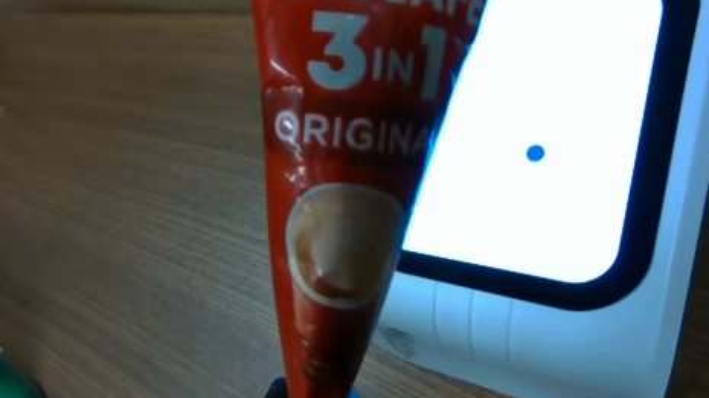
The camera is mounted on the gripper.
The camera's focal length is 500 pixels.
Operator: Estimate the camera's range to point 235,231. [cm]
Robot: 26
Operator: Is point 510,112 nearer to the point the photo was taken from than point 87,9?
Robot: Yes.
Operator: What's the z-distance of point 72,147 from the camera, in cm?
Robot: 36
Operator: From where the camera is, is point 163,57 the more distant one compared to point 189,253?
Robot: Yes.
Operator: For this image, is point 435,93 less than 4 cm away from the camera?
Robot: No.
